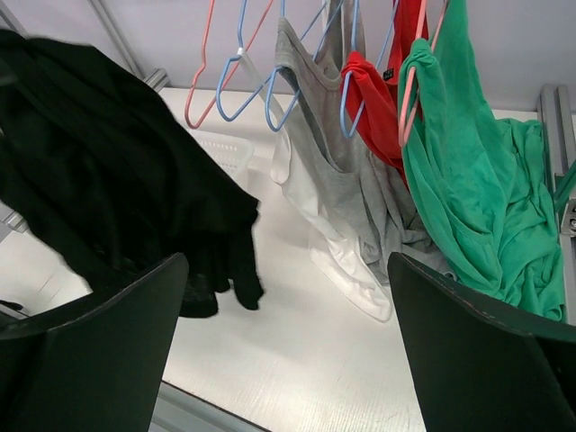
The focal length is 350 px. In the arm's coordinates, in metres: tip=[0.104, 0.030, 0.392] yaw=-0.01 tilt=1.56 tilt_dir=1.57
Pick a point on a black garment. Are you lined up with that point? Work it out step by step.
Black garment: pixel (109, 180)
Where the gripper would land if lowered straight down: (346, 419)
Error right in the picture: about -0.178 m
Error up in the picture: about 0.145 m
Picture right, in the arm's axes = (cos(yaw), sin(yaw)) = (cos(-0.01), sin(-0.01)) = (1.000, -0.010)
Picture up, in the arm's axes = (-sin(yaw), cos(yaw)) = (0.010, 1.000)
Move = error right * picture right + error up * picture up = -0.178 * (1.000, -0.010) + 0.145 * (0.010, 1.000) = (-0.177, 0.147) m
Target = tip + move = (0.104, 0.030) + (-0.177, 0.147) = (-0.073, 0.177) m
Distance to move = sqrt((-0.177)^2 + 0.147^2) = 0.230 m
Lined up (within 0.02 m)? 0.230 >= 0.02, so no
